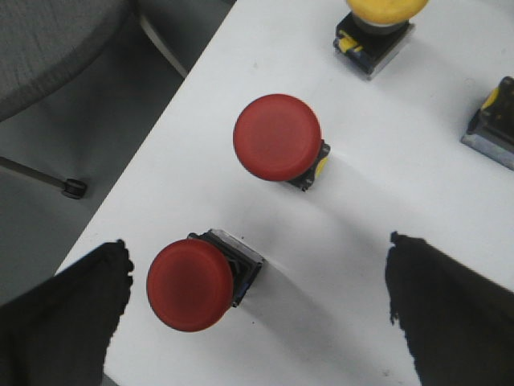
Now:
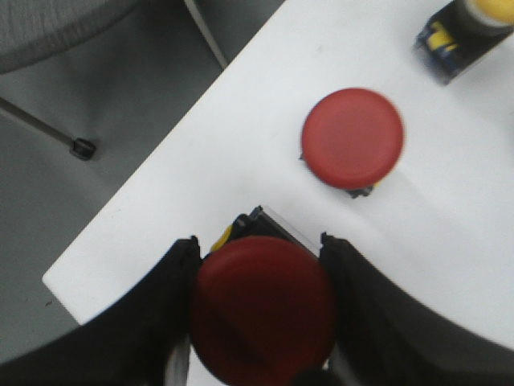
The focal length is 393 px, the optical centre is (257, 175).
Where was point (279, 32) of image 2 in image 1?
[219, 55]
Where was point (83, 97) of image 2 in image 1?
[68, 140]
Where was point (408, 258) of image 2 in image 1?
[360, 237]
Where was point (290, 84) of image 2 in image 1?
[235, 99]
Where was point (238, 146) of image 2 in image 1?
[197, 161]
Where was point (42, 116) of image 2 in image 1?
[30, 164]
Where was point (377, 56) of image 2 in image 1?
[307, 64]
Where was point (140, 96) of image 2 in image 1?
[123, 130]
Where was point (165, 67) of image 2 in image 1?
[144, 100]
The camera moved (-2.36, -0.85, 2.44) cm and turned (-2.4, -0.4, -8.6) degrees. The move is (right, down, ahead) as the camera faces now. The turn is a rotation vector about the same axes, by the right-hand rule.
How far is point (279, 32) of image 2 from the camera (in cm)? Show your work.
Match in image 1: (219, 55)
Lens distortion: small
Without the rotation = (219, 55) rotated by (2.4, 0.4, 8.6) degrees = (241, 33)
Shift in x = 241 - 279 = -38 px
Pixels from centre = 241 - 257 = -16 px
Depth = (focal length * move right - pixels from centre * move ahead) / shift = (393 * (-2.36) - (-16) * 2.44) / (-38) = (-927.48 - (-39.04)) / (-38) = -888.44 / (-38) = 23.4 cm
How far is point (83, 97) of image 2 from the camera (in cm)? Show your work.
Match in image 1: (68, 140)
Lens distortion: small
Without the rotation = (68, 140) rotated by (2.4, 0.4, 8.6) degrees = (79, 96)
Shift in x = 79 - 83 = -4 px, too small to triangulate
Depth ~ 108.8 cm
